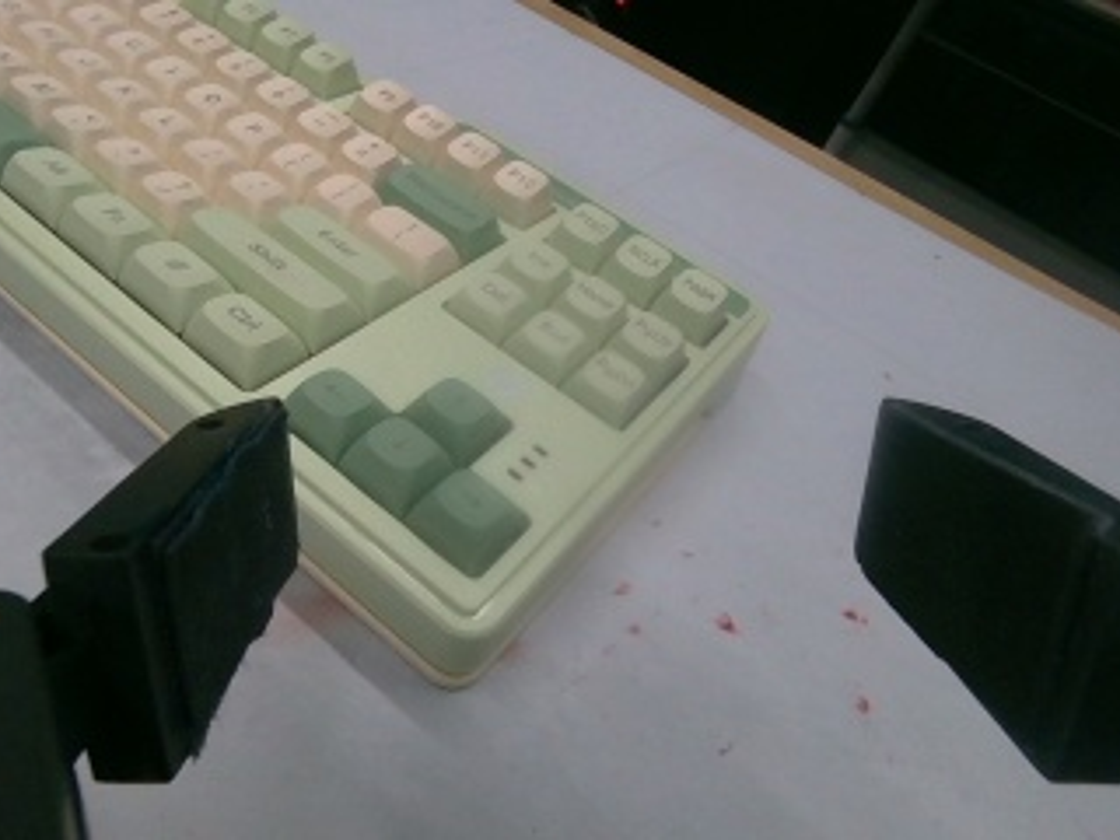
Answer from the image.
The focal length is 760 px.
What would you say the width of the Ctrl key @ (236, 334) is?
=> 0.022 meters
